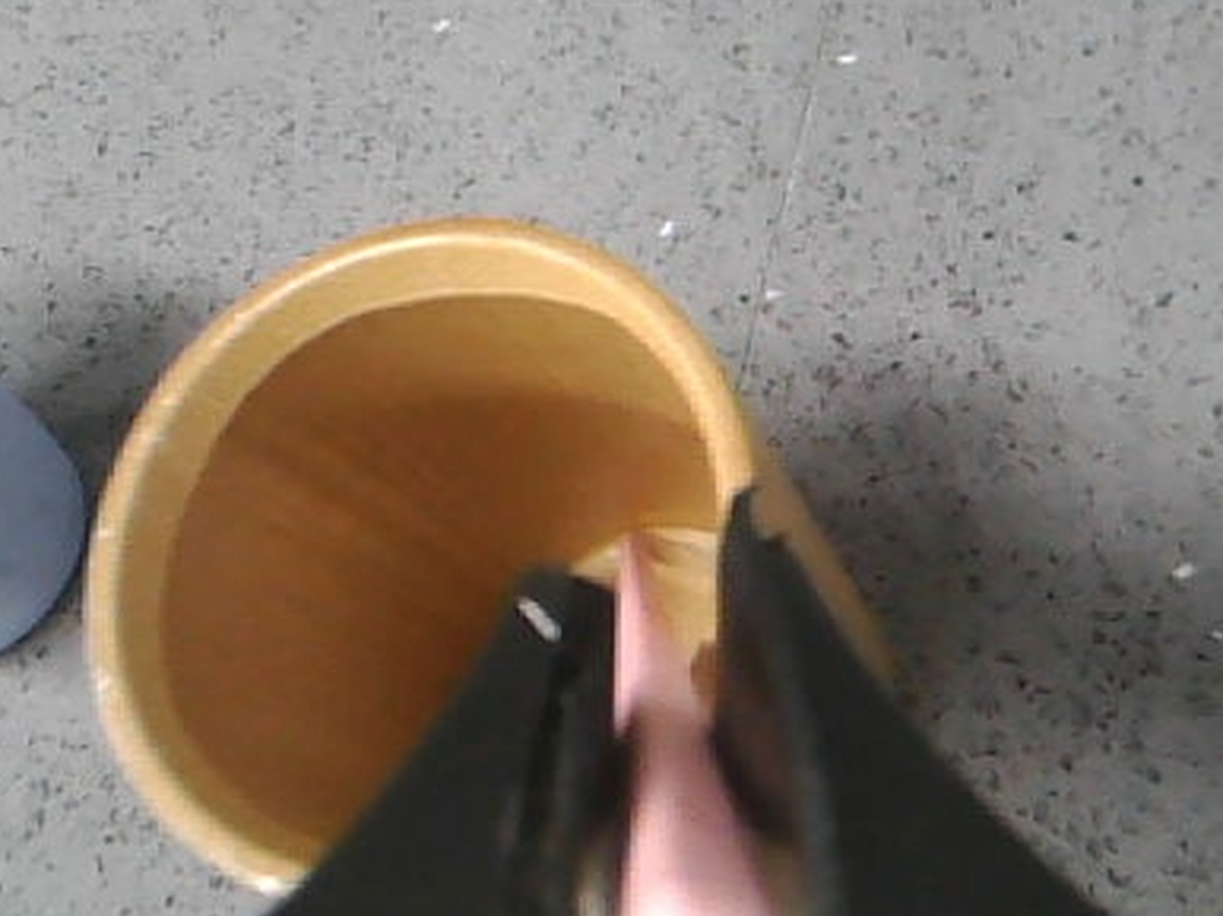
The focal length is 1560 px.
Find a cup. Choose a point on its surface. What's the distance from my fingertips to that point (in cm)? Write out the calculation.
Where the fingertips would meet: at (670, 680), depth ≈ 11.7 cm
Cup: at (445, 407), depth ≈ 22.8 cm
Ahead = object depth − fingertip depth = 22.8 − 11.7 = 11.1 cm
Right of the fingertips ≈ -3.0 cm
Down from the fingertips ≈ -0.9 cm
Straight-line distance = √(ahead² + right² + down²) = √(11.1² + (-3.0)² + (-0.9)²) = 11.5 cm
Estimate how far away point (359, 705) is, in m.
0.23
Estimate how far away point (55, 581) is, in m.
0.34
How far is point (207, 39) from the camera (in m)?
0.40
